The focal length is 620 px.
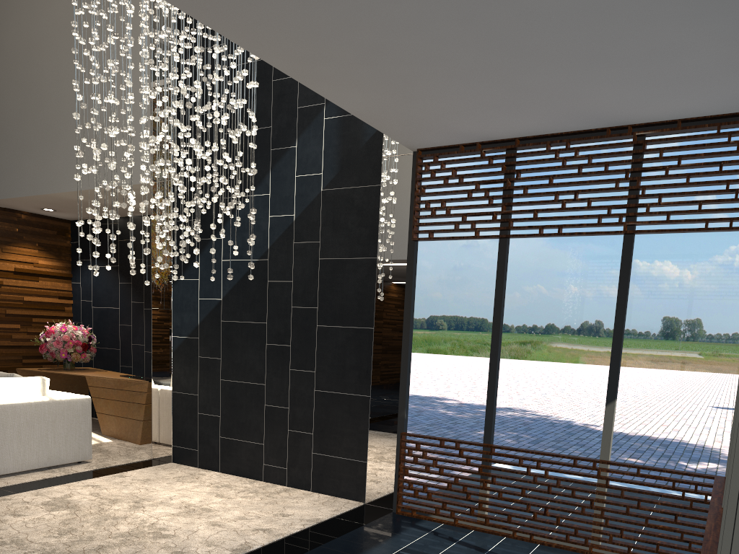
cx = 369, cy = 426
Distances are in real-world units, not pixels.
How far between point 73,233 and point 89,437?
4161mm

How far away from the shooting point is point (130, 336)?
27.8ft

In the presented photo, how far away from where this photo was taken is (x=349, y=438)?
530 cm

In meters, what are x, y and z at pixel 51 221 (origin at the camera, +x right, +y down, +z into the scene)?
(-4.40, -2.84, 8.62)

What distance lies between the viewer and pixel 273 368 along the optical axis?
5639 millimetres

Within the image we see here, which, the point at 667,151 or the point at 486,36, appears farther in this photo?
the point at 667,151

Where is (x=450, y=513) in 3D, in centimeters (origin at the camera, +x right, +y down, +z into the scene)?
(62, 67, 477)

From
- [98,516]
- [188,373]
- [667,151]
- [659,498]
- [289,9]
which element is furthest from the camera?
[188,373]

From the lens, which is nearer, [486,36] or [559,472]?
[486,36]

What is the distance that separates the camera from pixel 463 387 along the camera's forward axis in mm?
4722

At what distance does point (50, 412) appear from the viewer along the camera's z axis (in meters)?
5.81

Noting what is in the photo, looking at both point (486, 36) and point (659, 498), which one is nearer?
point (486, 36)

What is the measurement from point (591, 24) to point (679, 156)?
1421 mm

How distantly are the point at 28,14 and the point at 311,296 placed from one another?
4956mm

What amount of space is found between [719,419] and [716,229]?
3.77ft

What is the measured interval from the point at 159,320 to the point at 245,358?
3.91 ft

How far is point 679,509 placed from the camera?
13.3 ft

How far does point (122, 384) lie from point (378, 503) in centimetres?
393

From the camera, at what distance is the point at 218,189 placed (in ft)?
18.8

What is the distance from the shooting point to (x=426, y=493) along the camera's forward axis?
485 centimetres

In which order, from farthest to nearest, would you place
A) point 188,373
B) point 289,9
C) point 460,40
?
point 188,373, point 460,40, point 289,9

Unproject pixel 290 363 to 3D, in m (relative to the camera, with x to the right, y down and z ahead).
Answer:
(-0.70, -0.56, 5.53)

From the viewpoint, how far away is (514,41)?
9.37ft
